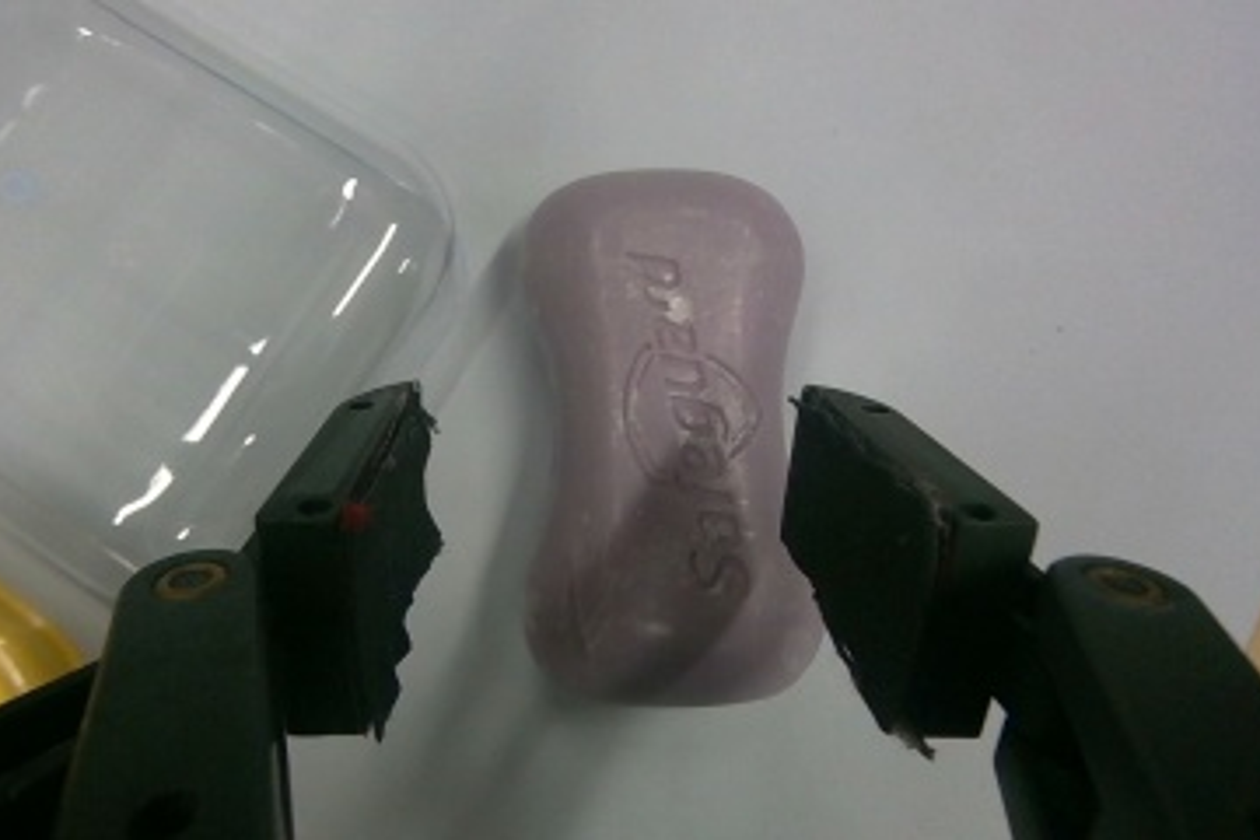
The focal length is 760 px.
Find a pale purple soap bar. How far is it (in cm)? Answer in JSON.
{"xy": [677, 621], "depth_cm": 11.5}
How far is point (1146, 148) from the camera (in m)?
0.16
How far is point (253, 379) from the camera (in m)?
0.15
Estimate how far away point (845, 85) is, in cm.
16.3
